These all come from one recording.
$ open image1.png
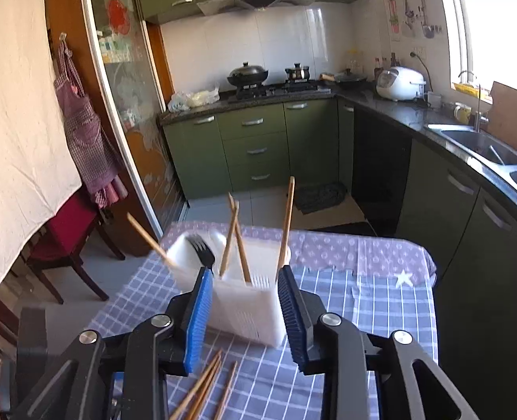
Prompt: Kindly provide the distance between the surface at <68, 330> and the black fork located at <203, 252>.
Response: Approximately 59.5 inches.

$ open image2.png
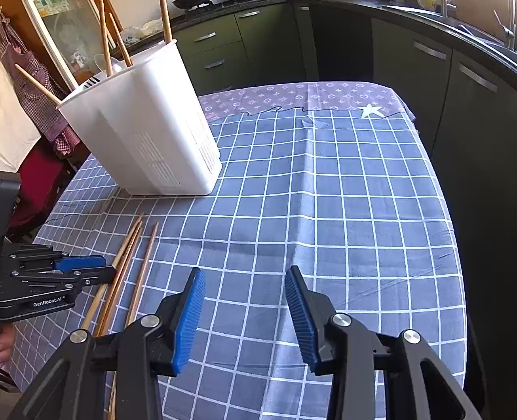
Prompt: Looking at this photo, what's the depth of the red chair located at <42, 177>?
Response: Around 38.0 inches.

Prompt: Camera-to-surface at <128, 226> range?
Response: Roughly 10.3 inches from the viewpoint.

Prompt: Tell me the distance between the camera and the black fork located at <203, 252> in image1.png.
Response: It's about 12.4 inches away.

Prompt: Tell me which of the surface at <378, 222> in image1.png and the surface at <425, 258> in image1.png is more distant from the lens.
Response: The farther one is the surface at <378, 222> in image1.png.

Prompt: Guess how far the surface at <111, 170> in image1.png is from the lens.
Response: The depth is 45.3 inches.

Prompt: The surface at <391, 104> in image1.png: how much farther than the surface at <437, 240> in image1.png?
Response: That's about 15.8 inches.

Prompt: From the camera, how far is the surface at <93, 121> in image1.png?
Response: I'd say 38.0 inches.

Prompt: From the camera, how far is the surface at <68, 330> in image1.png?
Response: Maybe 41.4 inches.

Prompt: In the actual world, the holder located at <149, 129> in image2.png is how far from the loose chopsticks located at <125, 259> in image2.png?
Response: Just about 5.4 inches.

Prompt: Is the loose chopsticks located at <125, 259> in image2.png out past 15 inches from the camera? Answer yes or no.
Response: No.

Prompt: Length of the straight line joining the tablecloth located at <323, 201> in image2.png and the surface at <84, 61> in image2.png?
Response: Around 60.7 inches.

